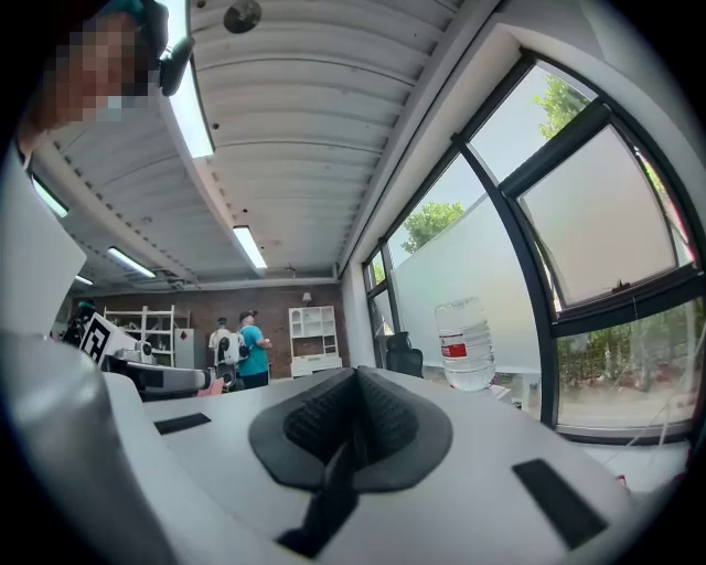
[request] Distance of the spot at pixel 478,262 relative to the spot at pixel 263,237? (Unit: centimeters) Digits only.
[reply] 331.0
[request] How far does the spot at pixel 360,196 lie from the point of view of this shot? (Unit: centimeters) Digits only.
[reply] 228.8
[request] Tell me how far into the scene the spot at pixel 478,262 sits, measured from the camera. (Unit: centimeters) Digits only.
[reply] 119.2
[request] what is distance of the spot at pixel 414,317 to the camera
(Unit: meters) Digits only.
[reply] 2.133
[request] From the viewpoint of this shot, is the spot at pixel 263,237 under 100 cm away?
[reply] nope
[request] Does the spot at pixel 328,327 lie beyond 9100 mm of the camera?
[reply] nope
